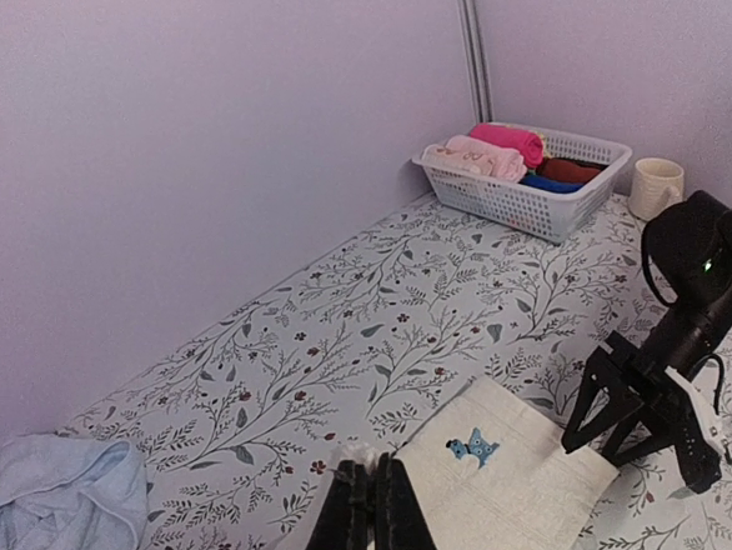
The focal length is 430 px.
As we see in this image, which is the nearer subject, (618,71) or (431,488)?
(431,488)

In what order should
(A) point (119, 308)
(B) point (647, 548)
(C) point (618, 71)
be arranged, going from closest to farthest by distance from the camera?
(B) point (647, 548) < (A) point (119, 308) < (C) point (618, 71)

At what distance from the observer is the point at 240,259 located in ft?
2.089

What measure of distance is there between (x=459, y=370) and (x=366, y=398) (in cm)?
10.9

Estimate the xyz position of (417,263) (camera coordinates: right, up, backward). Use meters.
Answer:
(0.082, 0.019, -0.667)

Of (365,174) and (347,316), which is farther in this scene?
(365,174)

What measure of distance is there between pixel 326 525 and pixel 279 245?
0.632 metres

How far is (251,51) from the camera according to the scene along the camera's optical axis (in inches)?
21.04

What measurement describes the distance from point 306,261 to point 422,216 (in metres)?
0.233

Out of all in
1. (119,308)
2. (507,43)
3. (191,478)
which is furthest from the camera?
(507,43)

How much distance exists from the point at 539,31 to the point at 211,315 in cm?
79.6

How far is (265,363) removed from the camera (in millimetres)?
546

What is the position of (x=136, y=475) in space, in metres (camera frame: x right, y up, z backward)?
(-0.261, -0.230, -0.403)

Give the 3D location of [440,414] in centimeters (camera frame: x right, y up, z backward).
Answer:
(7.7, -14.5, -42.4)

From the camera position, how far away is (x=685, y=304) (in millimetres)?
271

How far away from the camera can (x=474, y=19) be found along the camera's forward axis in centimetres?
77.9

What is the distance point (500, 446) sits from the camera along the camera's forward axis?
0.376 metres

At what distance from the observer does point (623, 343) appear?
0.297m

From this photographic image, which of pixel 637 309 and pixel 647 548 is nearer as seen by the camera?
pixel 647 548

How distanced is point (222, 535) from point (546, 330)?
1.403 feet

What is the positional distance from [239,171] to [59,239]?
27.2 cm

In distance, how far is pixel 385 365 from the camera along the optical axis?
50.2 centimetres

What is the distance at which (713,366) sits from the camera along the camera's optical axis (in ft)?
1.197
